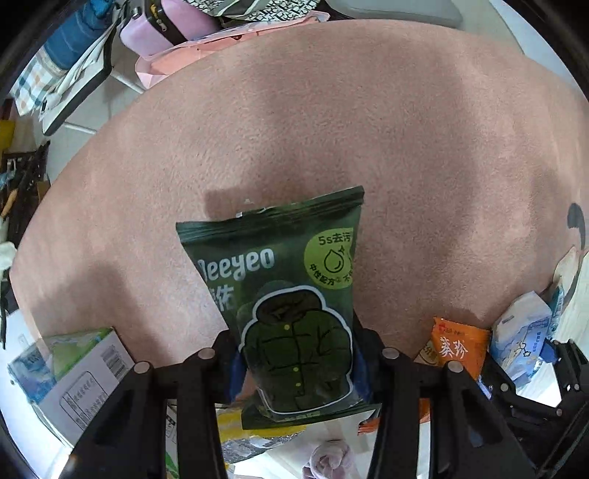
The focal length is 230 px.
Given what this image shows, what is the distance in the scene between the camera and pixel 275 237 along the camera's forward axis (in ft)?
0.255

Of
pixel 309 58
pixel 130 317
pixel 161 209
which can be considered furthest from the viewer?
pixel 130 317

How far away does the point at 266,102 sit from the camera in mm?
82

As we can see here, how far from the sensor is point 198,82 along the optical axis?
79 mm

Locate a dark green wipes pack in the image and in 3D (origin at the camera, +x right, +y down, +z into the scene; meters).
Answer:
[287, 294], at (-0.003, 0.015, 0.078)

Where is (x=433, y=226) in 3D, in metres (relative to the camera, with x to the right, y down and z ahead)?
(0.065, -0.012, 0.093)

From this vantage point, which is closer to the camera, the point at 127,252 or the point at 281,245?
the point at 281,245

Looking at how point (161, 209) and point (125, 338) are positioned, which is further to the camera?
point (125, 338)

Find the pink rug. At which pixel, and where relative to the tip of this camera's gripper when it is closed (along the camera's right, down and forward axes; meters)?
(331, 129), offset (0.015, -0.086, -0.046)

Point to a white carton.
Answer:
(77, 379)

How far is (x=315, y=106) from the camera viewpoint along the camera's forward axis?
0.269ft

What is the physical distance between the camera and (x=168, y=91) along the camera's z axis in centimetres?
8.0

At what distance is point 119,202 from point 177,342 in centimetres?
9.1

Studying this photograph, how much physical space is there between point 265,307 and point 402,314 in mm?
74

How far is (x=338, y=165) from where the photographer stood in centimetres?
8.9

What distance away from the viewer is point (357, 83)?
3.05 inches

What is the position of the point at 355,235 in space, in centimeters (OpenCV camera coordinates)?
(2.2, -0.6, 8.3)

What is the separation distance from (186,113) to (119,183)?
2.15 inches

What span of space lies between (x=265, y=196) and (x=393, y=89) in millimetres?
78

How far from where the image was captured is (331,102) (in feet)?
0.266
